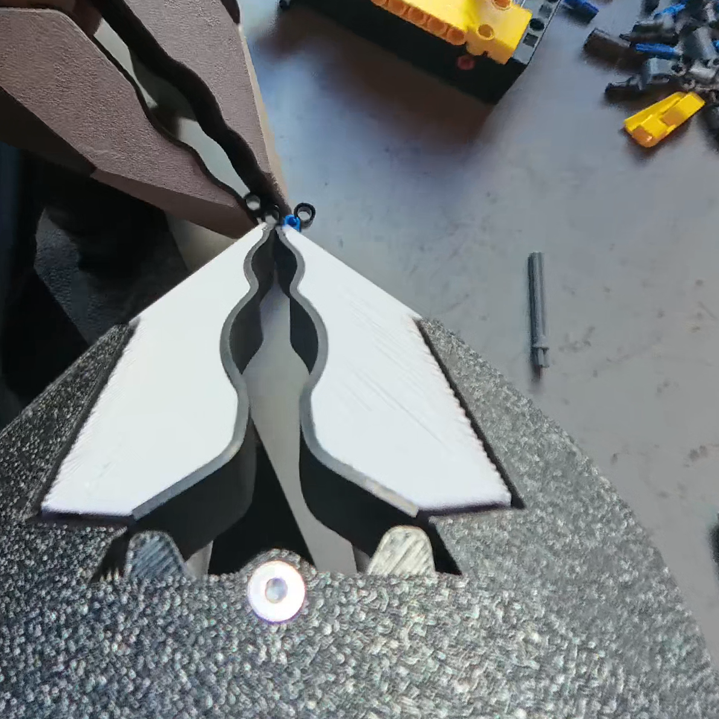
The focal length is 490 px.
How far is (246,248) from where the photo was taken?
116mm

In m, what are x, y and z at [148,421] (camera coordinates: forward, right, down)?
(0.074, -0.033, 0.009)

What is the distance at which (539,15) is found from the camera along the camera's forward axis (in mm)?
180

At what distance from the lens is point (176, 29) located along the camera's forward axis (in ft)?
0.377

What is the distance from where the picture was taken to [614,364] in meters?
0.197

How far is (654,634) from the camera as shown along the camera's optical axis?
0.208ft

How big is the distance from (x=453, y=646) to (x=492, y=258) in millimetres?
157

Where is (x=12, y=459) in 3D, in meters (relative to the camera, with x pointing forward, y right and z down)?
(0.065, -0.050, 0.014)

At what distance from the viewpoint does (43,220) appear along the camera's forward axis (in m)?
0.660

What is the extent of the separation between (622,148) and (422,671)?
8.74 inches

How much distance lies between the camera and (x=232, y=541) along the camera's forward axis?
0.545 ft

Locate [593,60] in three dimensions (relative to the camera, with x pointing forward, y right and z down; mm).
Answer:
(214, 101, -134)

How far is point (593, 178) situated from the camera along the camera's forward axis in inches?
8.10

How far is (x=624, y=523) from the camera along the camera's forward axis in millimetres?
73
